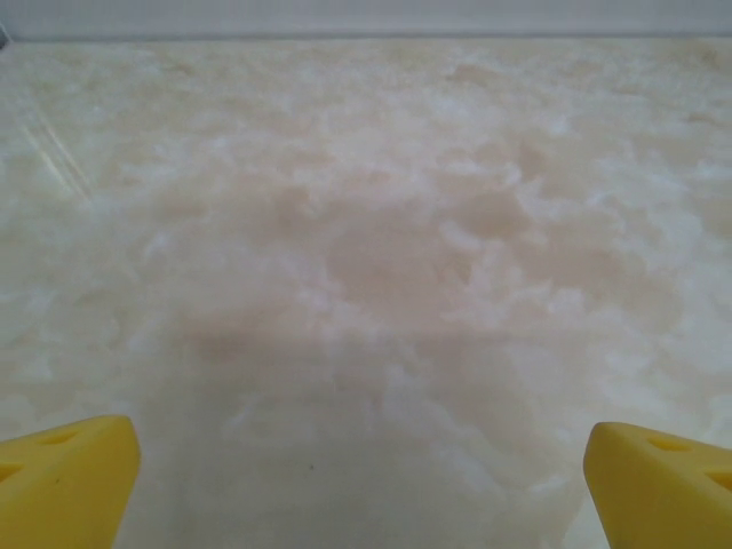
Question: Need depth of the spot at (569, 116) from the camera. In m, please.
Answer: 0.300m

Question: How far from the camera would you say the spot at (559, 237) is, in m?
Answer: 0.235m

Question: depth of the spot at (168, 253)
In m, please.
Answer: 0.229m

